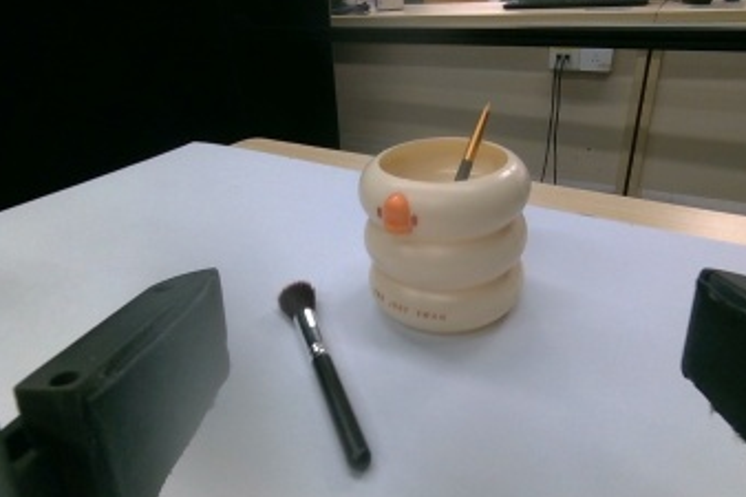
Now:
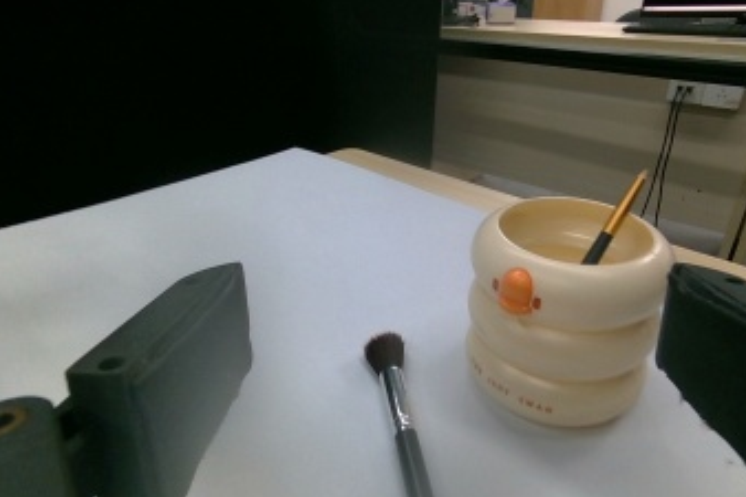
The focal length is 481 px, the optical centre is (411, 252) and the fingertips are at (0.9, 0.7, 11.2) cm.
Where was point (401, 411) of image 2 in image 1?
[315, 342]
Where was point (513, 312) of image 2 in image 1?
[397, 233]
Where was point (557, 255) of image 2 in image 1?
[429, 179]
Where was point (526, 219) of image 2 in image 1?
[406, 162]
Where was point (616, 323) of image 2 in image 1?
[487, 229]
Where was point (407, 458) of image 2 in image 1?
[323, 377]
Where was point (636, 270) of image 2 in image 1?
[497, 182]
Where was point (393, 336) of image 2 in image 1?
[303, 284]
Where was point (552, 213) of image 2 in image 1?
[429, 153]
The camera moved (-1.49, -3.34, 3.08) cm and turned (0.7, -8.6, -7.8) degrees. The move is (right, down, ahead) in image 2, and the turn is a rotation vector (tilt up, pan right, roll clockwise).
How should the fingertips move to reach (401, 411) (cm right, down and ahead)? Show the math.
Same point in image 1: (315, 342)
Lens distortion: small
With the camera's turn undone = (315, 342) rotated by (-0.7, 8.6, 7.8) degrees = (377, 337)
Parallax in y = 337 - 411 = -74 px
Pixels from centre = 337 - 252 = 85 px
Depth = (focal length * move down - pixels from centre * move ahead) / parallax = (481 * (-3.34) - 85 * 3.08) / (-74) = (-1606.54 - 261.8) / (-74) = -1868.34 / (-74) = 25.2 cm
Right of the camera = (x - centre x) * depth / focal length = (401 - 411) * 25.2 / 481 = -0.5 cm
Down from the camera = (y - centre y) * depth / focal length = (411 - 252) * 25.2 / 481 = 8.3 cm
Offset = (right, down, depth) - fingertips = (-0.5, 8.3, 25.2) - (0.9, 0.7, 11.2) = (-1.4, 7.6, 14.0) cm
Between the fingers? no
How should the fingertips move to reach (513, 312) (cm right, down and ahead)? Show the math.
Same point in image 1: (397, 233)
Lens distortion: small
With the camera's turn undone = (397, 233) rotated by (-0.7, 8.6, 7.8) degrees = (472, 242)
Parallax in y = 242 - 312 = -70 px
Pixels from centre = 242 - 252 = -10 px
Depth = (focal length * move down - pixels from centre * move ahead) / parallax = (481 * (-3.34) - (-10) * 3.08) / (-70) = (-1606.54 - (-30.8)) / (-70) = -1575.74 / (-70) = 22.5 cm
Right of the camera = (x - centre x) * depth / focal length = (513 - 411) * 22.5 / 481 = 4.8 cm
Down from the camera = (y - centre y) * depth / focal length = (312 - 252) * 22.5 / 481 = 2.8 cm
Offset = (right, down, depth) - fingertips = (4.8, 2.8, 22.5) - (0.9, 0.7, 11.2) = (3.9, 2.1, 11.3) cm
Between the fingers? no
